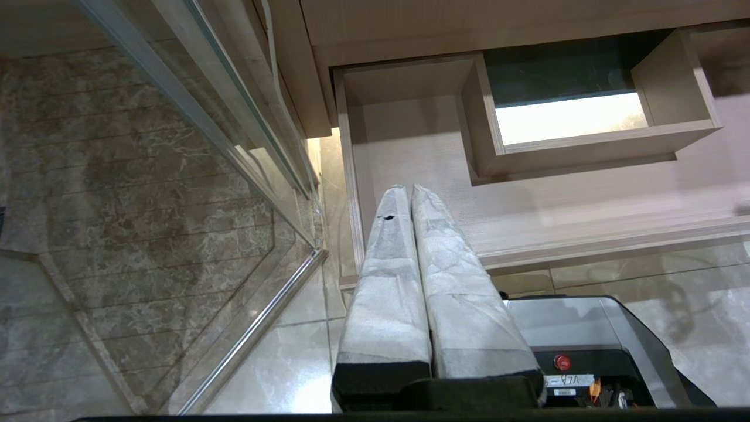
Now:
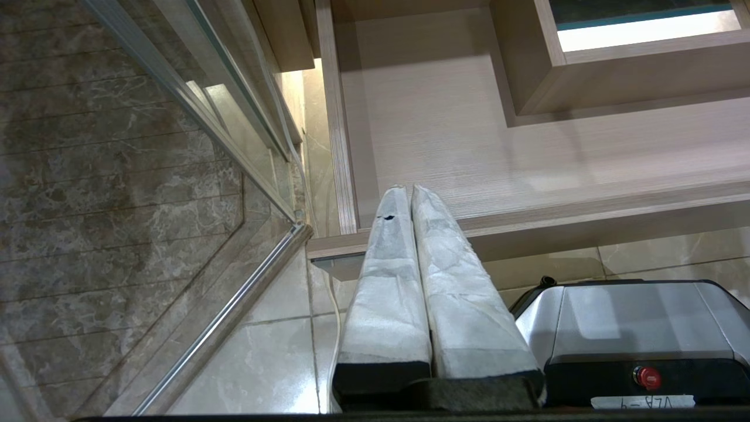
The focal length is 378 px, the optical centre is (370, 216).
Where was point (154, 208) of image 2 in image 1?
[203, 236]
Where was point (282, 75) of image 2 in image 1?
[308, 140]
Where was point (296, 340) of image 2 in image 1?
[315, 339]
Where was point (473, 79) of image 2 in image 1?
[448, 149]
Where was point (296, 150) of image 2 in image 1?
[315, 190]
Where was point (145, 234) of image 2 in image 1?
[197, 255]
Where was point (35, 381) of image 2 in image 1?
[118, 368]
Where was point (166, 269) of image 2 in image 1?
[214, 283]
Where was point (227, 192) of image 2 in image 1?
[260, 223]
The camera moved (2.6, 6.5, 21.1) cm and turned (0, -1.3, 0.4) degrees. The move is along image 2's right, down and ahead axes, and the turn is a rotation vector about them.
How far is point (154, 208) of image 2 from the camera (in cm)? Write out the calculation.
Match in image 1: (203, 236)
Lens distortion: small
Corrected for the turn = (203, 236) rotated by (0, 1.3, -0.4) degrees = (213, 237)
Disparity in x = 213 - 154 = 59 px
Pixels from centre = 213 - 370 = -157 px
Depth = (focal length * move right - pixels from centre * move ahead) / disparity = (378 * 2.6 - (-157) * 21.1) / 59 = (982.8 - (-3312.7)) / 59 = 4295.5 / 59 = 72.8 cm
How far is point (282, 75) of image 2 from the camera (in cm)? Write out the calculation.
Match in image 1: (308, 140)
Lens distortion: small
Corrected for the turn = (308, 140) rotated by (0, 1.3, -0.4) degrees = (316, 141)
Disparity in y = 141 - 75 = 66 px
Pixels from centre = 141 - 216 = -75 px
Depth = (focal length * move down - pixels from centre * move ahead) / disparity = (378 * 6.5 - (-75) * 21.1) / 66 = (2457 - (-1582.5)) / 66 = 4039.5 / 66 = 61.2 cm
